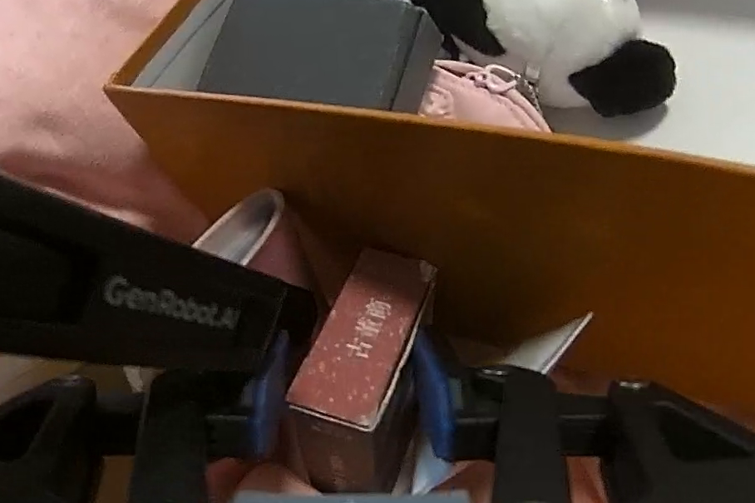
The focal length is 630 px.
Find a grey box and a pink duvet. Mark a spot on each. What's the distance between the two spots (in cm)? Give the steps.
Grey box: at (304, 44), depth ≈ 20.9 cm
Pink duvet: at (4, 59), depth ≈ 21.4 cm
Difference across the image ≈ 12.0 cm
Depth difference = 21.4 − 20.9 = 0.5 cm
Total distance = √(difference across the image² + depth difference²) = √(12.0² + 0.5²) = 12.0 cm
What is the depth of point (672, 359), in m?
0.161
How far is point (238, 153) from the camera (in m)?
0.181
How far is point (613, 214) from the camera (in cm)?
12.2
